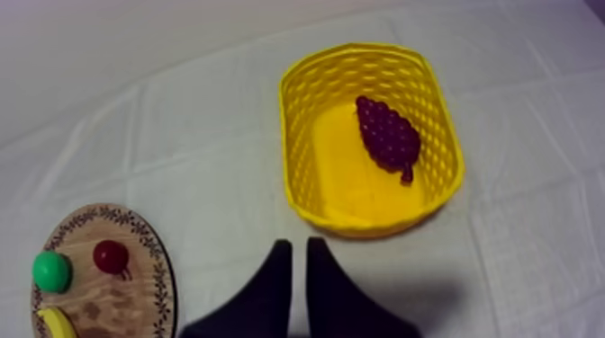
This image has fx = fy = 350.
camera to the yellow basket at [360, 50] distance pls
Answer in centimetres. 39.8 centimetres
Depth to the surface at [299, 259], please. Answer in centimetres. 41.0 centimetres
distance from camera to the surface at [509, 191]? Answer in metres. 0.400 metres
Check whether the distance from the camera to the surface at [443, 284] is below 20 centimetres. no
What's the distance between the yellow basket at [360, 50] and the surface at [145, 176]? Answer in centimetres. 35.8 centimetres
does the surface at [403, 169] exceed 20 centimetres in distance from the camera yes
